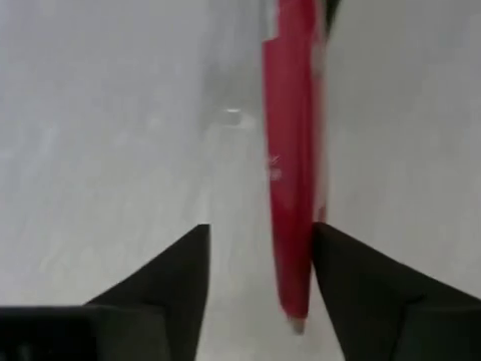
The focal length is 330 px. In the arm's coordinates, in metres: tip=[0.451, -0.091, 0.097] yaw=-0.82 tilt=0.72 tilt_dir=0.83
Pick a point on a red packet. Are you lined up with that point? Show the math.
Red packet: at (295, 171)
Going straight down, the gripper lands at: (259, 272)
Gap right in the image ≈ 0.011 m
Gap up in the image ≈ 0.020 m
Image right, in the arm's axes = (cos(yaw), sin(yaw)) = (cos(-0.82), sin(-0.82)) = (0.682, -0.731)
Image up, in the arm's axes = (-sin(yaw), cos(yaw)) = (0.731, 0.682)
Move = gap right × image right + gap up × image up = 0.011 × (0.682, -0.731) + 0.020 × (0.731, 0.682) = (0.022, 0.006) m
Goal = tip + move = (0.451, -0.091) + (0.022, 0.006) = (0.473, -0.085) m
Length of the move = √(0.022² + 0.006²) = 0.023 m
Lined up (within 0.02 m)? 0.023 ≥ 0.02, so no
